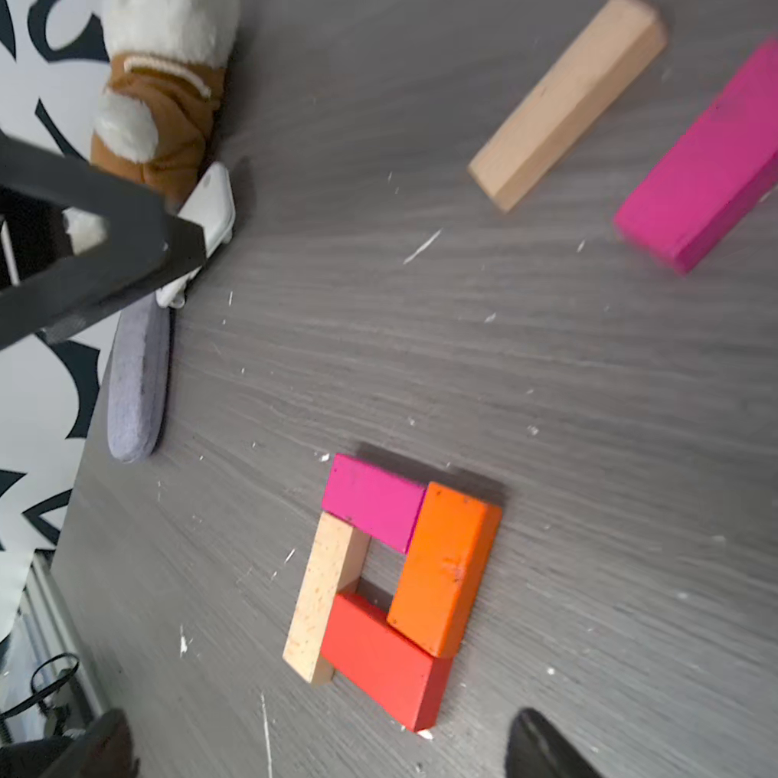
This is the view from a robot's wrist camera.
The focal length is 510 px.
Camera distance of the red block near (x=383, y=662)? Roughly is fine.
9 in
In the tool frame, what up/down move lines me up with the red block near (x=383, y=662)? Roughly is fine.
down by 4 in
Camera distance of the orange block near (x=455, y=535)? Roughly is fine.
8 in
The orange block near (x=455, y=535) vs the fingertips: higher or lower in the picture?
higher
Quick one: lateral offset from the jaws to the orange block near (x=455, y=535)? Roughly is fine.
right by 2 in
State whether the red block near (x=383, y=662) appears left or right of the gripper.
right
